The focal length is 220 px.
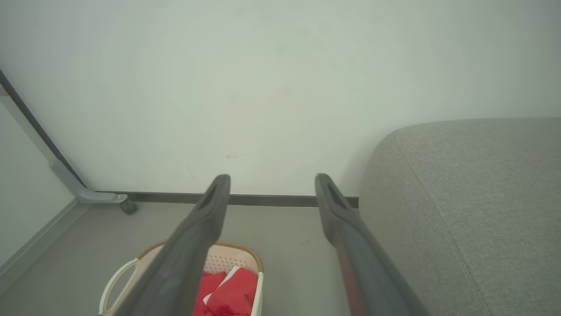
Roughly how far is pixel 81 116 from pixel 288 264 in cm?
76.0

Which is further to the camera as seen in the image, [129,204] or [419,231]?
[129,204]

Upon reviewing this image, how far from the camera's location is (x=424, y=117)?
0.479 meters

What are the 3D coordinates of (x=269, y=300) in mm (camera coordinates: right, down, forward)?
(-30, 303, 509)

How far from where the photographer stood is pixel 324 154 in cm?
58.4

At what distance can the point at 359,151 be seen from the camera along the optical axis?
56.2 cm

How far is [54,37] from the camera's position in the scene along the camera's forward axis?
48.2 cm

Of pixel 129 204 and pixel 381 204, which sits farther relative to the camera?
pixel 129 204

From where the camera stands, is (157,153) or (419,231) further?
(157,153)

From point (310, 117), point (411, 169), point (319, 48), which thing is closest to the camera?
point (411, 169)

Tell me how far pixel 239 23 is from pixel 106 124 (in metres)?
0.516

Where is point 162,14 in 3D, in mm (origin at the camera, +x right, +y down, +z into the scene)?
(-253, -337, 430)

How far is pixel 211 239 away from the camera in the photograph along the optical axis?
0.284 ft

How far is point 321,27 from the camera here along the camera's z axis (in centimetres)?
40.7

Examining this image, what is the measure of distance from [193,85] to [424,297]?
597mm

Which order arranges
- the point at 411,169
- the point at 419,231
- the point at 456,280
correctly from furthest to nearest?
the point at 411,169
the point at 419,231
the point at 456,280

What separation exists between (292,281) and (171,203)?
55.0cm

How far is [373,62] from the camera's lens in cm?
42.9

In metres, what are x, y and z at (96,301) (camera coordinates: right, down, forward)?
(-0.497, 0.339, 0.536)

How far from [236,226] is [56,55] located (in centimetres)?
67.5

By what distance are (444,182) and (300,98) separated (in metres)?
0.336

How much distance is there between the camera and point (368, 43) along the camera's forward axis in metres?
0.410

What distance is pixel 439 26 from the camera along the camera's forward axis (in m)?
0.372
